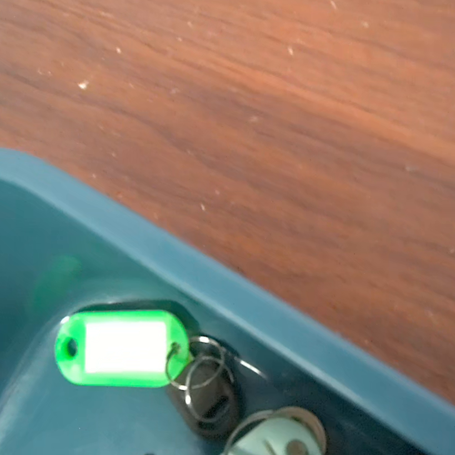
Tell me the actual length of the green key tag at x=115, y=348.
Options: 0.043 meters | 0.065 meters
0.043 meters
